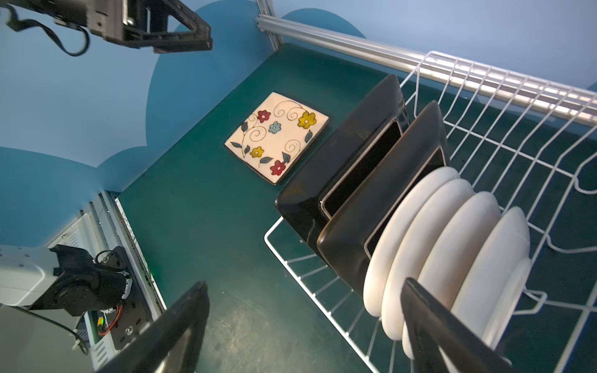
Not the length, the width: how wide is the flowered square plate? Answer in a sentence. Measured across, the flowered square plate comes to 20.5 centimeters.
